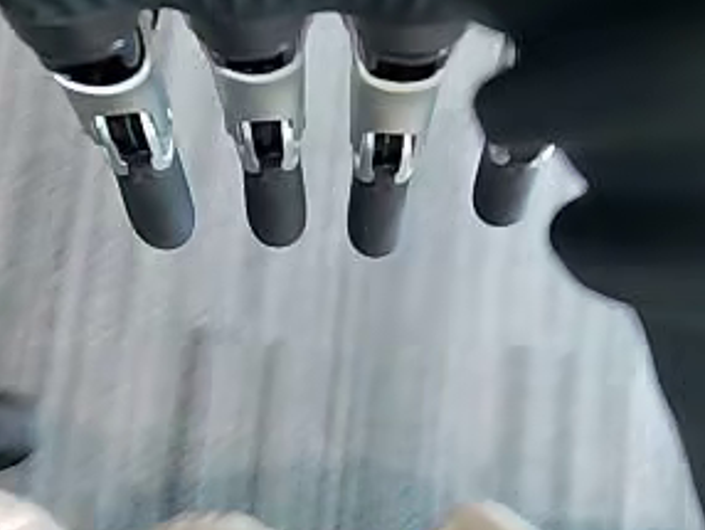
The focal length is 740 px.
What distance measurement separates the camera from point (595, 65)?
0.059 m

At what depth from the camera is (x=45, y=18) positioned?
0.094m

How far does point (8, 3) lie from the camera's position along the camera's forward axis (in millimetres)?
92

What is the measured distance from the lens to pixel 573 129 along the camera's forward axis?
0.063m

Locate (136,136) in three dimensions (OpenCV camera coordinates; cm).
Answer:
(-4.2, -2.5, 14.6)

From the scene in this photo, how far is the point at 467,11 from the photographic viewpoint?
7.0cm

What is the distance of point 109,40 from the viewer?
115mm

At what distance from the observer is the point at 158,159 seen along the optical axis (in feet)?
0.495

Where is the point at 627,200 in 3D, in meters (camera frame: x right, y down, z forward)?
(0.023, -0.005, 0.064)

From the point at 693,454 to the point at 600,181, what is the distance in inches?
1.14

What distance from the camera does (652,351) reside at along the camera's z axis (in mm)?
72

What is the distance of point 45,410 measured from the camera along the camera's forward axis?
2.046 feet

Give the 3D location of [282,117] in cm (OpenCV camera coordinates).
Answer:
(-1.5, -3.1, 15.9)
